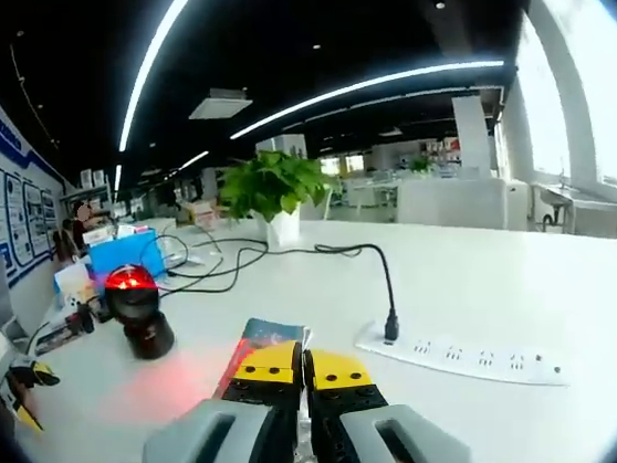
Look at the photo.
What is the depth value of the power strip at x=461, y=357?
7.6 inches
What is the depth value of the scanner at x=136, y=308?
9.7 inches
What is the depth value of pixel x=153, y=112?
123.0 inches
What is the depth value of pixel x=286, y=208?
25.7 inches
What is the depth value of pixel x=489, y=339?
7.9 inches
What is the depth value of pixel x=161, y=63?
76.4 inches
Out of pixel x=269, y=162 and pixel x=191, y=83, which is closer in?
pixel x=269, y=162
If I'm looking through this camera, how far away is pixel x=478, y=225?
26.1 inches
